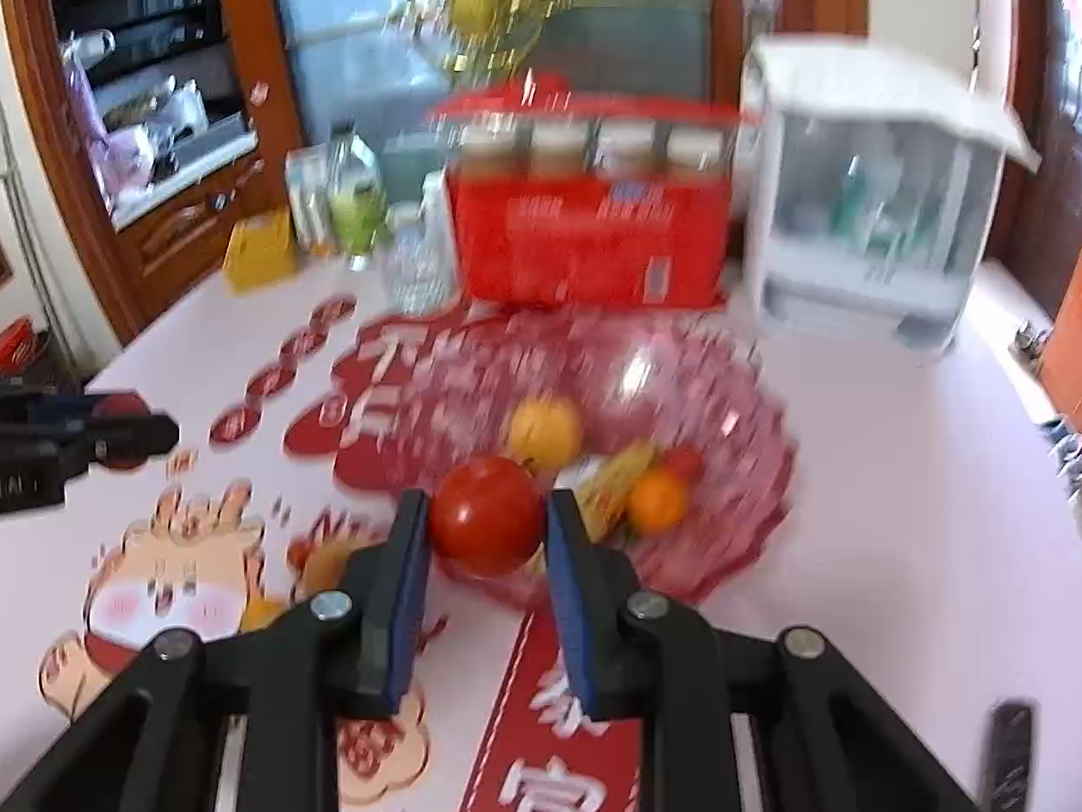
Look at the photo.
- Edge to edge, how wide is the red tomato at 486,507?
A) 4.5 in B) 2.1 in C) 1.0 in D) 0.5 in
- C) 1.0 in
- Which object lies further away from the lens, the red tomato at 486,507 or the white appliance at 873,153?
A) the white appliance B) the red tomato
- A) the white appliance
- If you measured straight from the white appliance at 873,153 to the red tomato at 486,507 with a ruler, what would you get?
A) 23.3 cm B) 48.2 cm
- B) 48.2 cm
